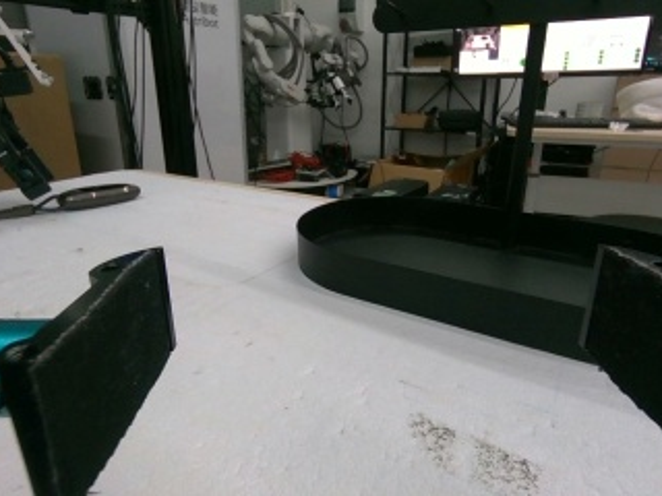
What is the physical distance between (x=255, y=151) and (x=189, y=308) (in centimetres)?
297.3

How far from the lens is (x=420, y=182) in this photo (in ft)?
6.492

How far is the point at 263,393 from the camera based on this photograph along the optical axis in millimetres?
207

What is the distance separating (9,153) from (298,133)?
293.1 cm

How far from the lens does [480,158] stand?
9.375 ft

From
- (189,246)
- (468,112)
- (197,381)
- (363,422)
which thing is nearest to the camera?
(363,422)

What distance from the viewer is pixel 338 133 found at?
3618 millimetres

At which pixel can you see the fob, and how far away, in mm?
(92,197), 506 mm

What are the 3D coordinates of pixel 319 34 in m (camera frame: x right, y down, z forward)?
(-0.078, -1.475, 3.082)

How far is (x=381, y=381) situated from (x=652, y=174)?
1982 millimetres

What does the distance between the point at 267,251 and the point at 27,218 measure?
0.286 meters

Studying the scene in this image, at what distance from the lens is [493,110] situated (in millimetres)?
3040

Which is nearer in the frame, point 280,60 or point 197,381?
point 197,381

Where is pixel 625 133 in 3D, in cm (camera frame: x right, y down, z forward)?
(81.8, -31.9, 124.1)

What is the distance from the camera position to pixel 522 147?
344mm

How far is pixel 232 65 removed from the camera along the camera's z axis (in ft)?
8.388

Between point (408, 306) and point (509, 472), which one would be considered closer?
point (509, 472)

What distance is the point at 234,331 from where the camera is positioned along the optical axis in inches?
10.15
